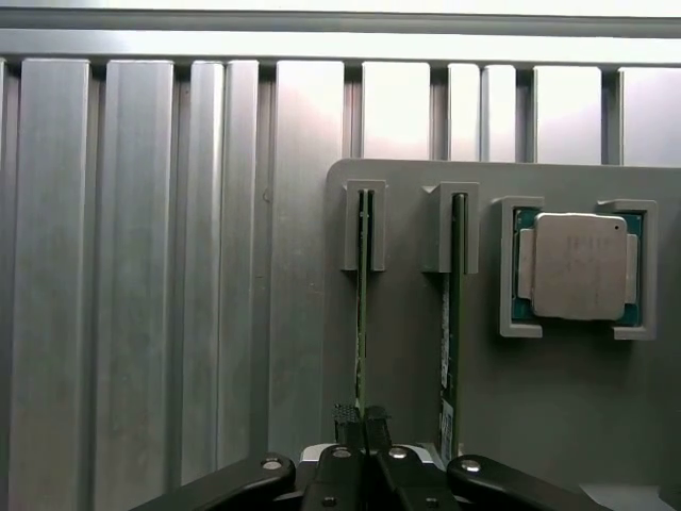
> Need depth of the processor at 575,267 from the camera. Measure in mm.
The camera is 169 millimeters from the processor at 575,267.
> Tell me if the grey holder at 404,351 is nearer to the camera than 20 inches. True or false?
True
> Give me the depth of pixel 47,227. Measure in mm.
I'd say 191 millimeters.
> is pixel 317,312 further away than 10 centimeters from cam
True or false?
True
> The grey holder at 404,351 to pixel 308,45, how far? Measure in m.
Approximately 0.147 meters.
